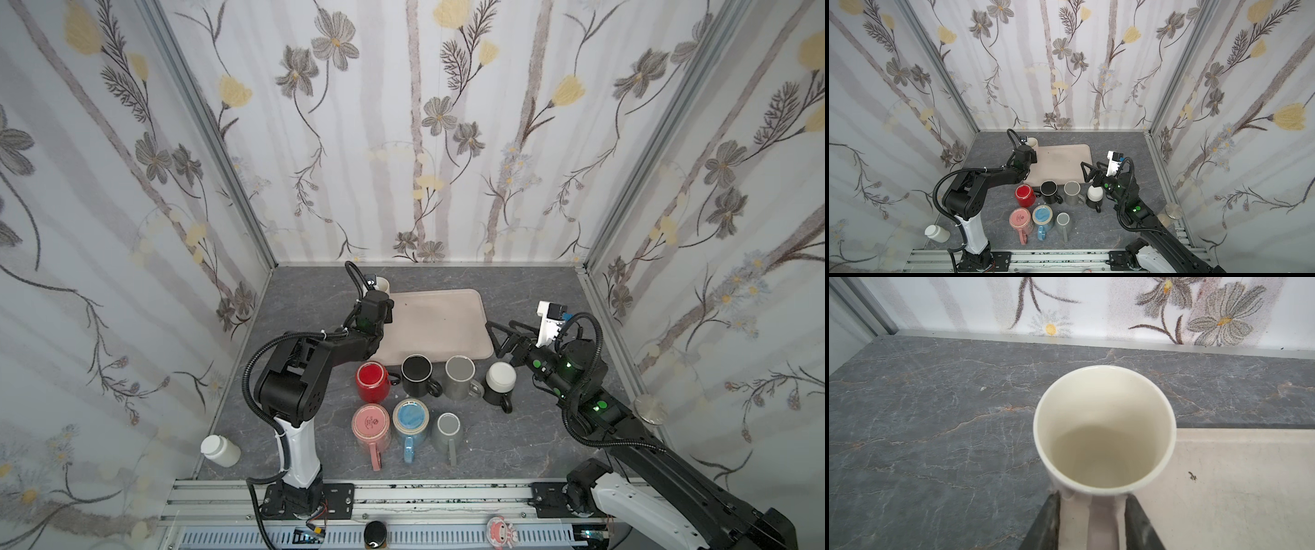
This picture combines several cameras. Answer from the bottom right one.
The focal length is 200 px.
What's the distance between the gripper's fingertips and the tray seen at (1267, 491)? ~180 millimeters
